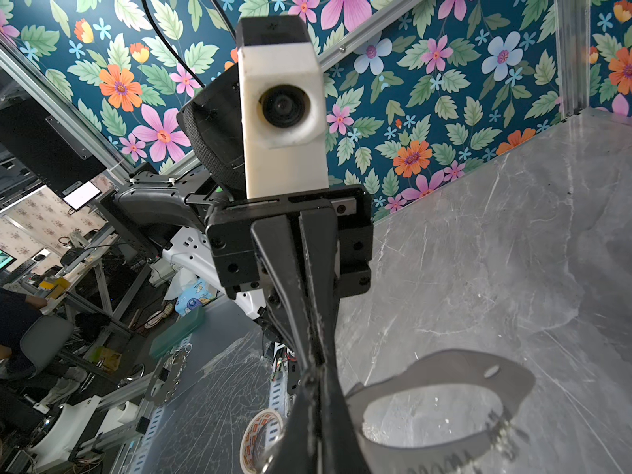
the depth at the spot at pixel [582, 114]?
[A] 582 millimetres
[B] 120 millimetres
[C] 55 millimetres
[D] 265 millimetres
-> [A] 582 millimetres
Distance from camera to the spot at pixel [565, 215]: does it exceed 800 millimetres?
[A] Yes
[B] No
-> [B] No
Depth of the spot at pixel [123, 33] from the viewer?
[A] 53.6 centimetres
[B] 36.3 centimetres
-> [A] 53.6 centimetres
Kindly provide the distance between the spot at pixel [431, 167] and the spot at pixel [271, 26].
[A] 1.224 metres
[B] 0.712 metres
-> [B] 0.712 metres
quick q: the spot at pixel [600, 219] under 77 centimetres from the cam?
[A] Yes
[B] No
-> [A] Yes
